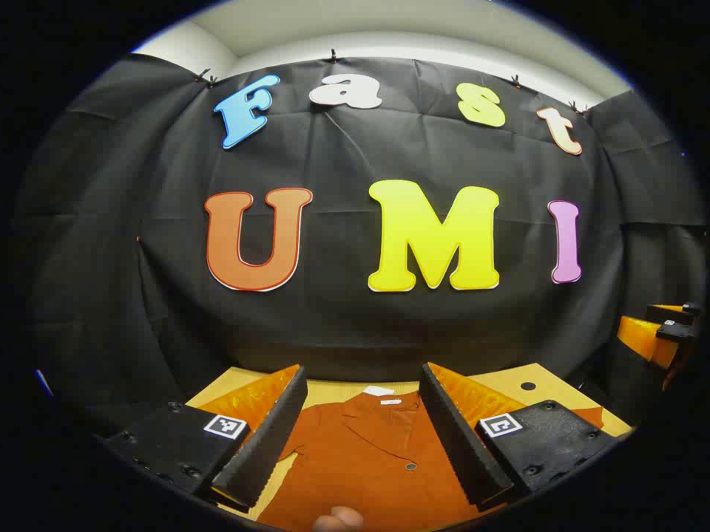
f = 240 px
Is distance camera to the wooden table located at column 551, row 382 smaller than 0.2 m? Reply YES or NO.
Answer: NO
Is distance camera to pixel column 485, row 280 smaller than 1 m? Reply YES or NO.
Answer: YES
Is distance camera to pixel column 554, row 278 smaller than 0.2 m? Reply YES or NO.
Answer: NO
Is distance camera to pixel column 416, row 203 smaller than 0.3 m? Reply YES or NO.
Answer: NO
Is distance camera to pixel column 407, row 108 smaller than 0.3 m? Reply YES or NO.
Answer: NO
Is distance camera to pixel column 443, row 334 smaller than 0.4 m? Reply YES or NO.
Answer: NO
